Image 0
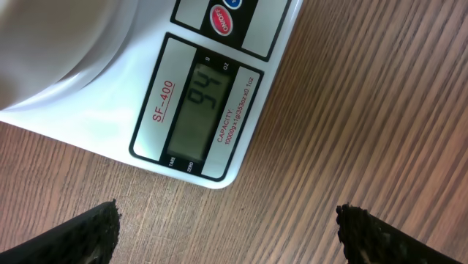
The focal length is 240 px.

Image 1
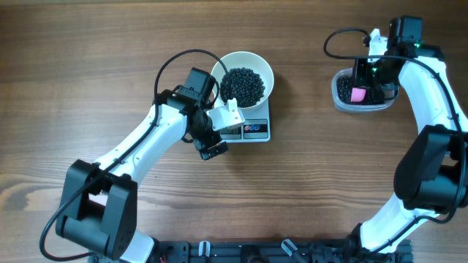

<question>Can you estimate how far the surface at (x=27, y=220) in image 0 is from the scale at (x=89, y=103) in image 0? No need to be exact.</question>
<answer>Approx. 10 centimeters.</answer>
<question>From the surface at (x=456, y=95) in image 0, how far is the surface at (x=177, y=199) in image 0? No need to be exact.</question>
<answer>Approx. 19 centimeters.</answer>
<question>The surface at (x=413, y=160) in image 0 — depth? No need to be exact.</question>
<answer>Approx. 16 centimeters.</answer>
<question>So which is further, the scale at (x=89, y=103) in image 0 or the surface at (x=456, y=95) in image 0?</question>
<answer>The surface at (x=456, y=95) in image 0.</answer>
